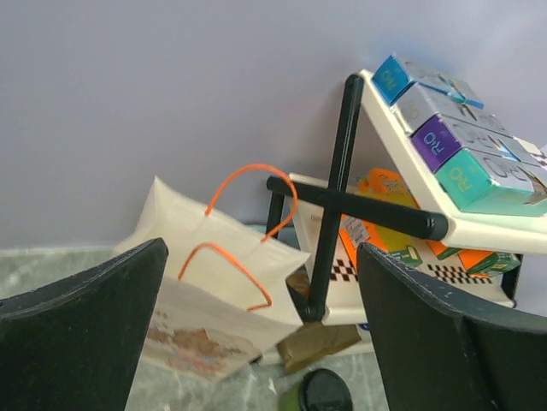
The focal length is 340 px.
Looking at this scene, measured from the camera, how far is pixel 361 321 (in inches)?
18.39

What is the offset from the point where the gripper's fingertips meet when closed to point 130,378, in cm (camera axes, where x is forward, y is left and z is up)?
(-3.4, 4.4, -4.2)

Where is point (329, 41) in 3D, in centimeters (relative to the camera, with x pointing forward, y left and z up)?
(39.7, -6.8, 19.8)

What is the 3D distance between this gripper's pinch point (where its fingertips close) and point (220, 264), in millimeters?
303

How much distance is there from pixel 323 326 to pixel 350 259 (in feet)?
0.57

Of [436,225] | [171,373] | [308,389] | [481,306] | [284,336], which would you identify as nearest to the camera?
[481,306]

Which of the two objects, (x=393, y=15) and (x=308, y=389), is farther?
(x=308, y=389)

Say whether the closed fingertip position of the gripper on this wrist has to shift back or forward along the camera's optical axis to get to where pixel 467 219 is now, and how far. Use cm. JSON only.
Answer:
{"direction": "forward", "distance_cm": 16.2}

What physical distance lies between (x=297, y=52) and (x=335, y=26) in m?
0.05

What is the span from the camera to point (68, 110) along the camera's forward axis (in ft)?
1.17

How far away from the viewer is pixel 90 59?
1.056 feet

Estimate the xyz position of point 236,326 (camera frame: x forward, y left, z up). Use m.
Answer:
(0.369, 0.040, -0.131)

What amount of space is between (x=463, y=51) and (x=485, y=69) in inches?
2.74

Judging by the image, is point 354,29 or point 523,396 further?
point 354,29

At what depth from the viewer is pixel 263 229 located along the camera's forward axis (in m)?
0.72

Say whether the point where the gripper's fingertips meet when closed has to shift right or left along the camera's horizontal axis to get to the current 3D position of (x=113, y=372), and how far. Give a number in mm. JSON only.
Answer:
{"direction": "left", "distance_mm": 43}

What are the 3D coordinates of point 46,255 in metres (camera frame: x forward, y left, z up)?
(0.531, 0.362, -0.077)

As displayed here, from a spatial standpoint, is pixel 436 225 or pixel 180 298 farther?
pixel 180 298

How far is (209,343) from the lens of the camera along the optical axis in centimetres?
41.5

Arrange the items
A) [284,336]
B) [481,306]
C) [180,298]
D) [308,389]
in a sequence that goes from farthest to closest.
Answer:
[308,389] → [284,336] → [180,298] → [481,306]

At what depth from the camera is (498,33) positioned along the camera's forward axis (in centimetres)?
46.7

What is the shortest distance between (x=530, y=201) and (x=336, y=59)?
273 mm

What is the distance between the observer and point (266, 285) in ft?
1.28

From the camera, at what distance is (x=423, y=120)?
35.3 centimetres

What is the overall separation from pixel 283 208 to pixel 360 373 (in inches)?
15.13

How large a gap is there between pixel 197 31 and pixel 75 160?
0.736 ft

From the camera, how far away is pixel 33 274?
1.659 ft
